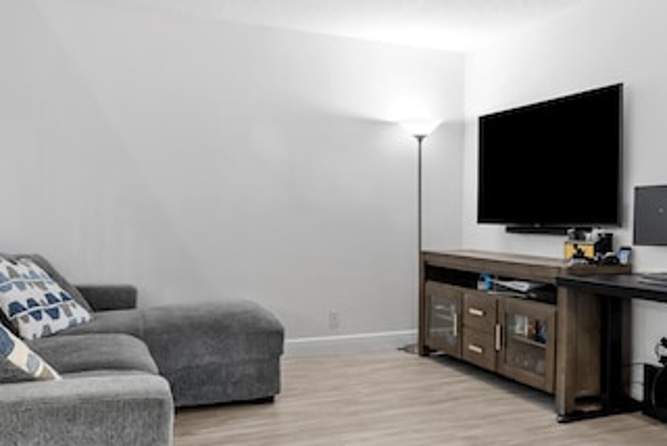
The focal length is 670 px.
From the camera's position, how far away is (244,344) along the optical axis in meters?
3.52

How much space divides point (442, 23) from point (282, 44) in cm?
113

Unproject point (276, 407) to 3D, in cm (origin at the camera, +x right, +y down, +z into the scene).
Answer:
(-28, 95, 349)

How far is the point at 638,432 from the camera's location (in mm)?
3002

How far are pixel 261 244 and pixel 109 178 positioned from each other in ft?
3.46

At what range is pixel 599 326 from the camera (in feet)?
11.1

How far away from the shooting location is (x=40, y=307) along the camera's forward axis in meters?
3.34

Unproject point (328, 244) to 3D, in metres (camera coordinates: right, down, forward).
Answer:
(-0.02, 0.16, 4.79)

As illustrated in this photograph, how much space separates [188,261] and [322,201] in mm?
1001

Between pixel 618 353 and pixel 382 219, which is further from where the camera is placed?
pixel 382 219

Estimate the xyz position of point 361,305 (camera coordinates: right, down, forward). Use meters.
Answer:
(0.22, 0.60, 4.87)

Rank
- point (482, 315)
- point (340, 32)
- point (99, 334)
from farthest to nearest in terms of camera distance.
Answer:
1. point (340, 32)
2. point (482, 315)
3. point (99, 334)

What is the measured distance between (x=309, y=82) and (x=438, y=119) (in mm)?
1017

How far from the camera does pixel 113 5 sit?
434 cm

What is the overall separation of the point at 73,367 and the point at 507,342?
229 cm

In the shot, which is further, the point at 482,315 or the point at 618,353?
the point at 482,315

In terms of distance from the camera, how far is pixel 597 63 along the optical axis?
376 centimetres

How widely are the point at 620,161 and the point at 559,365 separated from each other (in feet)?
3.84

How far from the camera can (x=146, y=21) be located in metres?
4.43

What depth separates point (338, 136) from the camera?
4821 mm

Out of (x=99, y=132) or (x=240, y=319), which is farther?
(x=99, y=132)

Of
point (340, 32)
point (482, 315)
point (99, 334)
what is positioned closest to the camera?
point (99, 334)

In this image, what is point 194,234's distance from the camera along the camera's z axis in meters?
4.51
